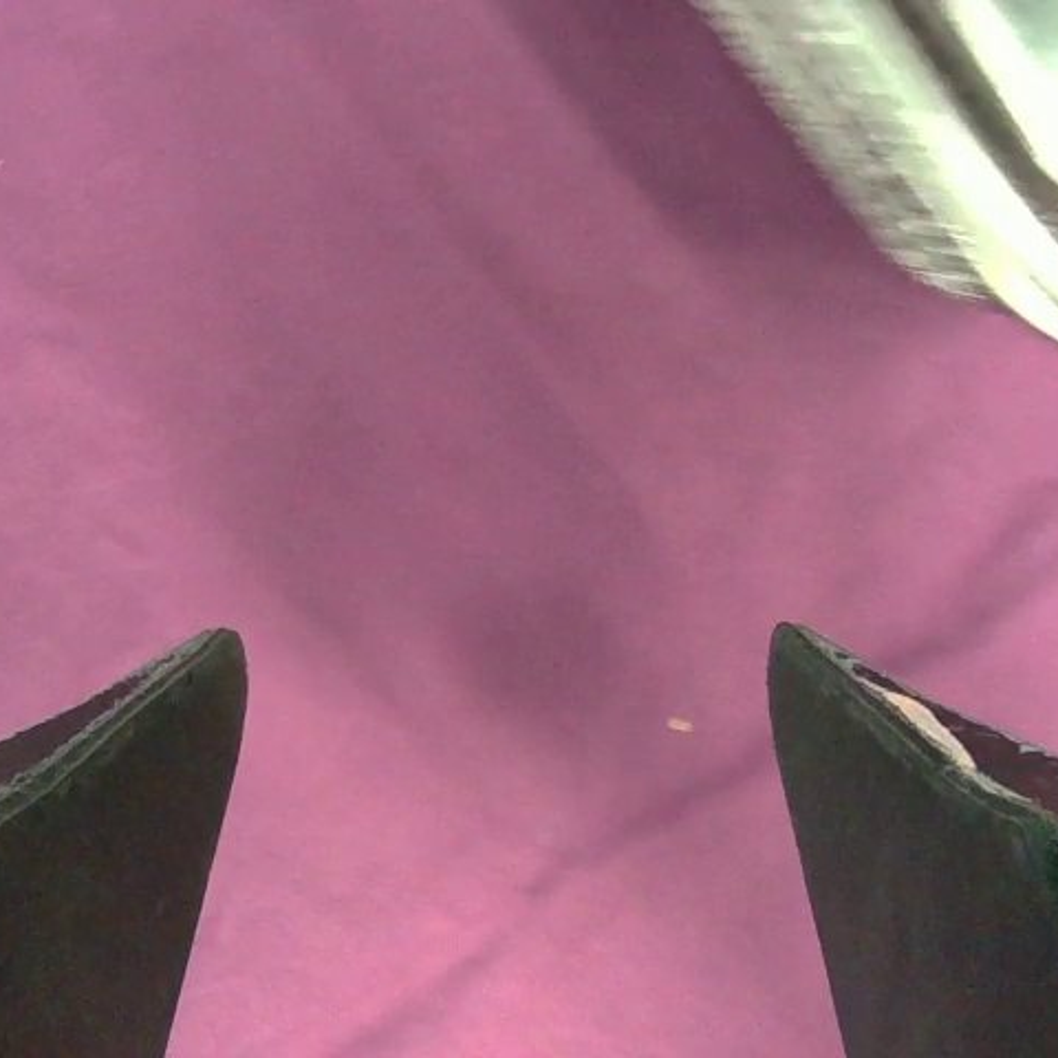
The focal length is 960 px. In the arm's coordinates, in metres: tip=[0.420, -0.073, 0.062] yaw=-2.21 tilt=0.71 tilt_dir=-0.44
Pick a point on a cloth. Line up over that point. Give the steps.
Cloth: pixel (340, 325)
Spot straight below the gripper: (544, 579)
Offset right in the image ≈ -0.040 m
Offset up in the image ≈ 0.051 m
Image right, in the arm's axes = (cos(yaw), sin(yaw)) = (cos(-2.21), sin(-2.21)) = (-0.597, -0.803)
Image up, in the arm's axes = (-sin(yaw), cos(yaw)) = (0.803, -0.597)
Move = offset right × image right + offset up × image up = -0.040 × (-0.597, -0.803) + 0.051 × (0.803, -0.597) = (0.065, 0.002) m
Target = tip + move = (0.420, -0.073) + (0.065, 0.002) = (0.485, -0.071) m
Length of the move = √(0.065² + 0.002²) = 0.065 m
Already lined up (within 0.02 m)? 0.065 ≥ 0.02, so no
